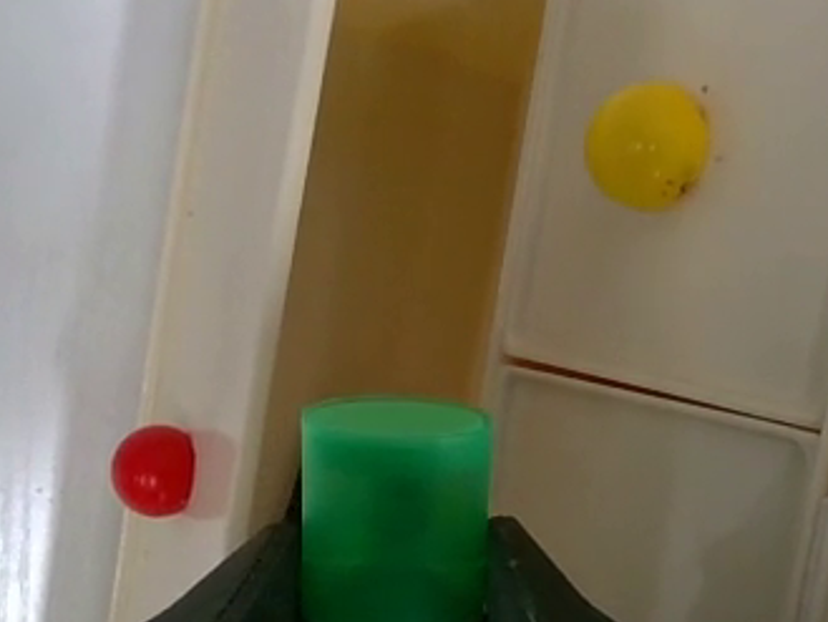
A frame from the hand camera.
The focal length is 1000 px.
Choose right or left: which side of the yellow knob is the gripper on in the image?
1) left
2) right
Answer:
1) left
Locate the green cap at <393, 522> first; is the yellow knob on its left or right side in the image?
1) right
2) left
Answer:
1) right
In the displayed image, does the yellow knob lie down or up relative to the green cap at <393, 522>?
1) down
2) up
Answer:
2) up
Along the gripper's pointing axis, does a displacement of 90 millimeters bring the fingertips beyond the plane level with the yellow knob?
1) Yes
2) No
Answer:
1) Yes
